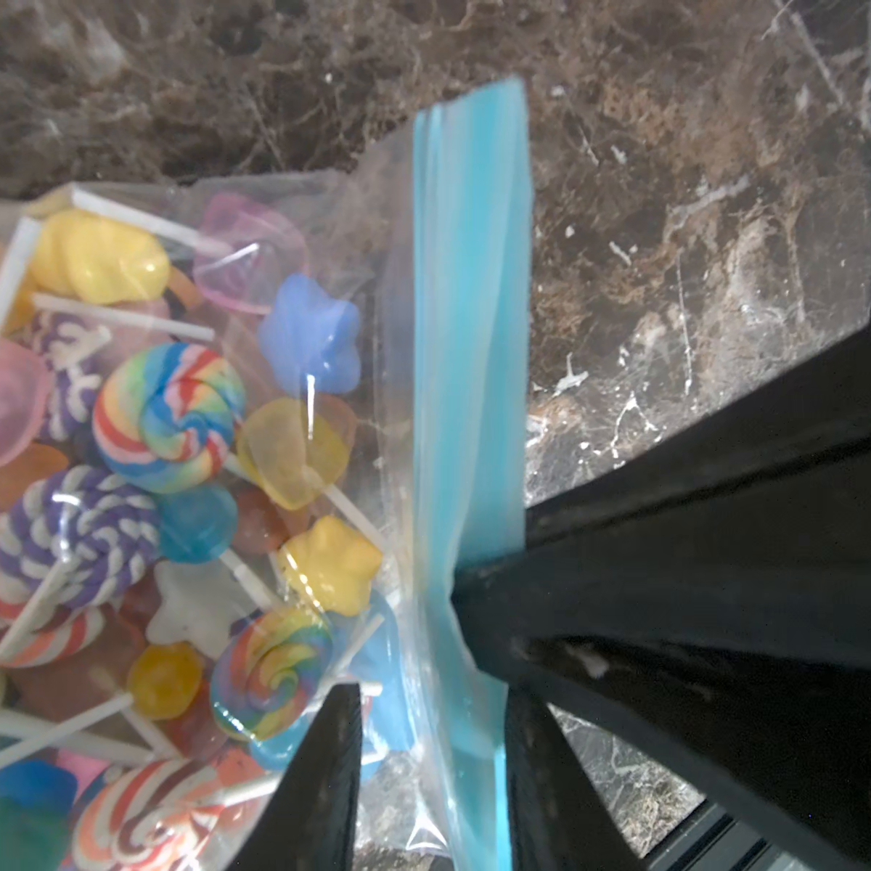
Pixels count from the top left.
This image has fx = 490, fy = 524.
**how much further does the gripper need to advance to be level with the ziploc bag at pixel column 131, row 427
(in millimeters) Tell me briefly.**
Around 20 millimeters forward.

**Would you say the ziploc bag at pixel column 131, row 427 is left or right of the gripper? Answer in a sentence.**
I'm going with left.

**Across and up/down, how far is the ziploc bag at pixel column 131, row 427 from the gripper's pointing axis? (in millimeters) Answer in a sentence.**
It's 56 millimeters left and 48 millimeters up.

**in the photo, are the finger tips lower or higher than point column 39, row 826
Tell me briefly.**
In the photo, the finger tips appear higher than point column 39, row 826.

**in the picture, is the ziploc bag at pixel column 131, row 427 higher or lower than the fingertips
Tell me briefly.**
The ziploc bag at pixel column 131, row 427 is higher in the picture.

